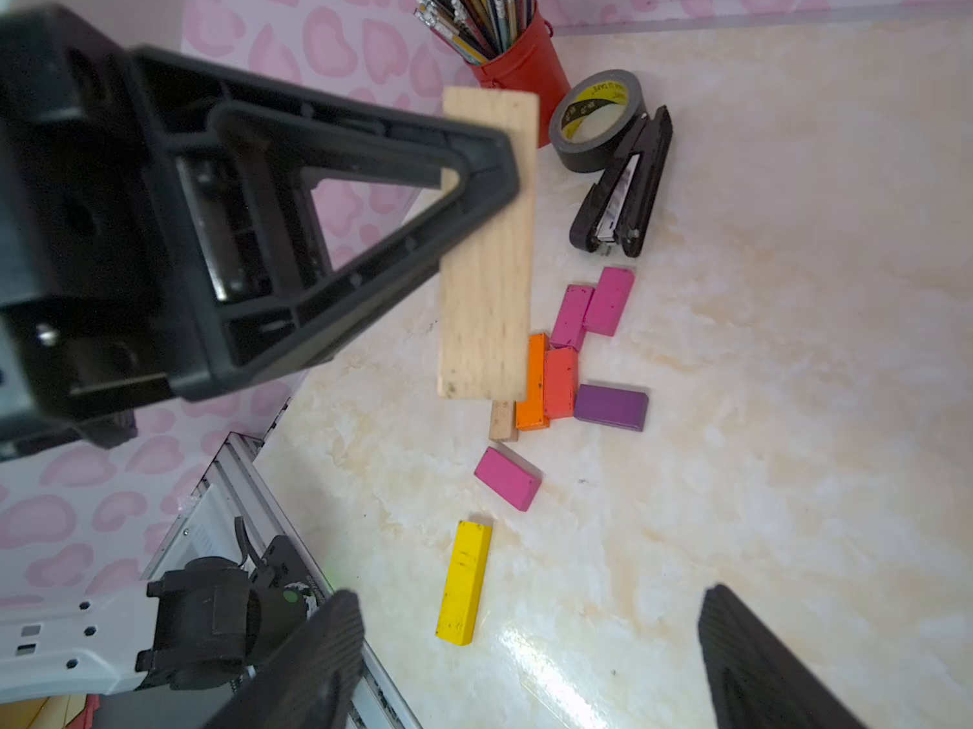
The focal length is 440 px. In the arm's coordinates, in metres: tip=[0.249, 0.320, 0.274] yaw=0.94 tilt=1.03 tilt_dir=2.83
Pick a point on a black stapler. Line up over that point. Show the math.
Black stapler: pixel (626, 184)
Going straight down, the gripper lands at: (700, 613)
Gap right in the picture ≈ -0.002 m
Gap up in the picture ≈ 0.352 m
Picture right, in the arm's axes = (cos(yaw), sin(yaw)) = (cos(0.94), sin(0.94)) = (0.590, 0.808)
Picture up, in the arm's axes = (-sin(yaw), cos(yaw)) = (-0.808, 0.590)
Move = gap right × picture right + gap up × picture up = -0.002 × (0.590, 0.808) + 0.352 × (-0.808, 0.590) = (-0.286, 0.206) m
New position = tip + move = (0.249, 0.320) + (-0.286, 0.206) = (-0.037, 0.526) m
Length of the move = √((-0.286)² + 0.206²) = 0.352 m
Already lined up (within 0.02 m)? 0.352 ≥ 0.02, so no
